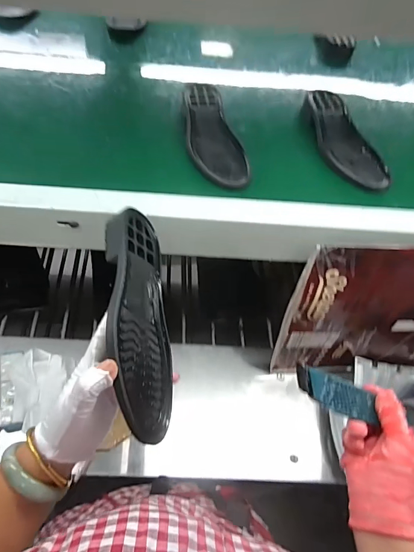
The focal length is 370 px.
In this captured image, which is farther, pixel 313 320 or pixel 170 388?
pixel 313 320

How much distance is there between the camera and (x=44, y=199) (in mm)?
459

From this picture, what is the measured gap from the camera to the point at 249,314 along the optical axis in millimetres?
833

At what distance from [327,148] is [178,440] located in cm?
55.5

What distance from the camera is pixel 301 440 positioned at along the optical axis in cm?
67.5

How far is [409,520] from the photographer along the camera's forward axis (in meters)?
0.362

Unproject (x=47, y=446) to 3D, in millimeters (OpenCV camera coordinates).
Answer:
(-140, 149, 308)

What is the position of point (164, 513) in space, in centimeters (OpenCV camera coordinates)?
(-3.7, 20.2, 30.9)

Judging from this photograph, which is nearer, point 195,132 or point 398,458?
point 398,458

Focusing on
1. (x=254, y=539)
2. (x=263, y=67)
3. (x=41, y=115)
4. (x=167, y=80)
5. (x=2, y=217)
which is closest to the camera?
(x=254, y=539)

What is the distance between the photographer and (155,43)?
75.3 centimetres

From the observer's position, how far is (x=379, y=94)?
1.402m

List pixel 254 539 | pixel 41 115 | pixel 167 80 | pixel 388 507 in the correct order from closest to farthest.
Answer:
pixel 254 539, pixel 388 507, pixel 41 115, pixel 167 80

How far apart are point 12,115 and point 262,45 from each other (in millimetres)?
540

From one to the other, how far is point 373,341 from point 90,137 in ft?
2.032

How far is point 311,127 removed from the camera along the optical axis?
2.075 feet

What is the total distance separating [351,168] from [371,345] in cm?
33.7

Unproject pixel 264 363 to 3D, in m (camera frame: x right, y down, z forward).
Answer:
(0.114, 0.179, 0.767)

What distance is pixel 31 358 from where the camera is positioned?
647 mm

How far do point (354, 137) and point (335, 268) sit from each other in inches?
9.33

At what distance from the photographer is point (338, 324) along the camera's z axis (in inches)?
24.92

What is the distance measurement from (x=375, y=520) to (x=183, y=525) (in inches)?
7.80

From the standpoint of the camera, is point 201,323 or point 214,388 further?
point 201,323
